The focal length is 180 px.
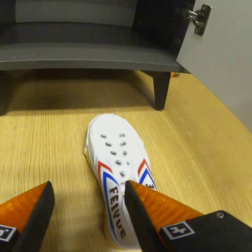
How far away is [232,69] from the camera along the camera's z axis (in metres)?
0.204

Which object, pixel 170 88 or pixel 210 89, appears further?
pixel 170 88

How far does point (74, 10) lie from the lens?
348mm

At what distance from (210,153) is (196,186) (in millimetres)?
95

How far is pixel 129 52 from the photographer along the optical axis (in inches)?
10.87

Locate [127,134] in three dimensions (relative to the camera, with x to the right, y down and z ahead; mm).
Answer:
(3, 14, 251)

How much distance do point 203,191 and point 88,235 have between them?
18.7cm

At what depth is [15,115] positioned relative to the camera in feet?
0.872

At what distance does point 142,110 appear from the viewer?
0.366 metres

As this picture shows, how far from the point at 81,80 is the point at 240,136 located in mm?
421

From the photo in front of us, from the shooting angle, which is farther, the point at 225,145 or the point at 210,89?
the point at 225,145

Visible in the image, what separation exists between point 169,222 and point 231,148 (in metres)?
0.337

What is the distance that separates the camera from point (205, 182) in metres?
0.274

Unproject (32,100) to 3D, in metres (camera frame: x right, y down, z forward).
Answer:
(-0.171, -0.052, 0.301)

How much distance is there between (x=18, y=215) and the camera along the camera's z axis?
3.42 inches

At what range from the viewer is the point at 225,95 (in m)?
0.227

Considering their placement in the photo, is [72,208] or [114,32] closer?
[72,208]
